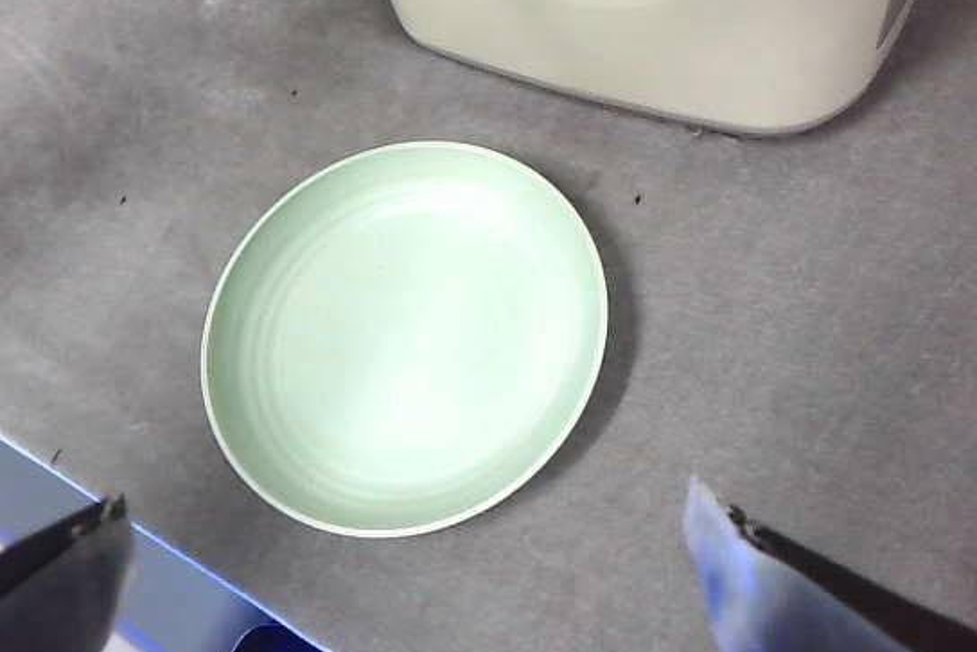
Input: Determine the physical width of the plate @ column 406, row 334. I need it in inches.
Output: 7.7 inches
